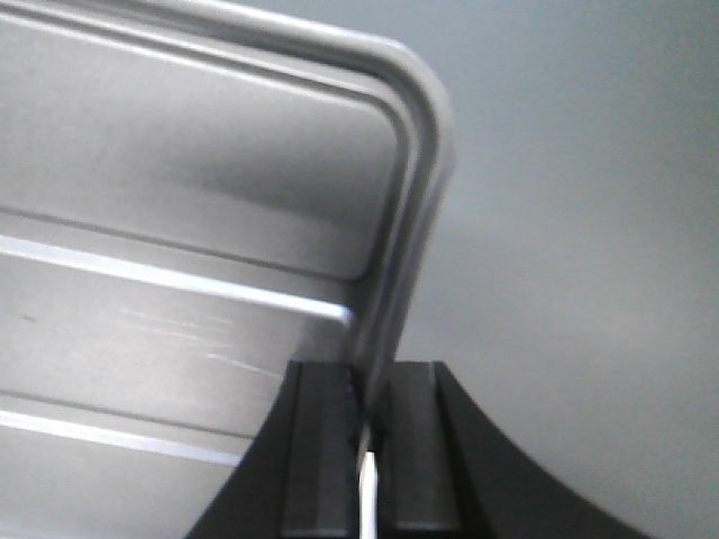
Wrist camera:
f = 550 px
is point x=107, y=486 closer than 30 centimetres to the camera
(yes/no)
yes

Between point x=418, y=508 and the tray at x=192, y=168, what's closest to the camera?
Point x=418, y=508 is the nearer one.

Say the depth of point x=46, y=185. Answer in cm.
About 11.2 centimetres.

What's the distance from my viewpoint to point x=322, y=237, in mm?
Around 115 millimetres.

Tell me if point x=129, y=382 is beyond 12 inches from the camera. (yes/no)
no

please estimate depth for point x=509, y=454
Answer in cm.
Somewhere near 7.9 centimetres.

